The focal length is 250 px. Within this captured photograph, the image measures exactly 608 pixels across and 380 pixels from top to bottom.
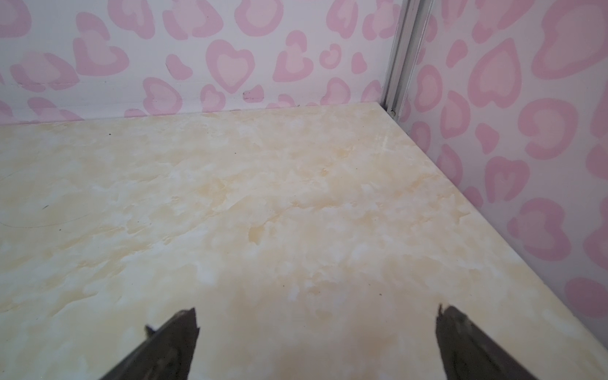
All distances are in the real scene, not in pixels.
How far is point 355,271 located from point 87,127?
0.405 meters

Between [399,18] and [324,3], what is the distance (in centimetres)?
13.2

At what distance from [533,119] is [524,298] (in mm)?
181

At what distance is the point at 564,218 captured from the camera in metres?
0.239

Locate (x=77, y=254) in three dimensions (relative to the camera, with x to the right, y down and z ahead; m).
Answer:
(-0.193, 0.051, 0.220)

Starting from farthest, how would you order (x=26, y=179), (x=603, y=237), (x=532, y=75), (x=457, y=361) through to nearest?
1. (x=26, y=179)
2. (x=532, y=75)
3. (x=603, y=237)
4. (x=457, y=361)

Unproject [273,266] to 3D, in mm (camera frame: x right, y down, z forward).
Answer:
(-25, 62, 215)

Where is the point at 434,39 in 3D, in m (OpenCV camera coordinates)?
(0.209, -0.224, 0.376)

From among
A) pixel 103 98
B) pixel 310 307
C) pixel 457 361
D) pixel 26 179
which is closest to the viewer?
pixel 457 361

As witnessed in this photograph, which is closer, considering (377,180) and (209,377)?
(209,377)

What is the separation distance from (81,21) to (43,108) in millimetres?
146

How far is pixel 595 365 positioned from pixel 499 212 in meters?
0.171

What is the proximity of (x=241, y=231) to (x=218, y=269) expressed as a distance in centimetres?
4.0

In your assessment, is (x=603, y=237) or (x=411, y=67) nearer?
(x=603, y=237)

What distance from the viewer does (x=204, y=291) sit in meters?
0.199

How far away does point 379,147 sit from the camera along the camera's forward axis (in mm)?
347

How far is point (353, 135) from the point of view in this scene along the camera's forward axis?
368 millimetres

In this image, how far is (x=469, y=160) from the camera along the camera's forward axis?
34.2cm

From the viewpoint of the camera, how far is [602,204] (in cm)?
21.1

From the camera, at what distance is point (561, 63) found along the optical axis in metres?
0.227

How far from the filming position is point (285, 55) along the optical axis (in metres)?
0.405

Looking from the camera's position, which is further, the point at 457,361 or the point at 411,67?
the point at 411,67

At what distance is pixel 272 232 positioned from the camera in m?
0.240
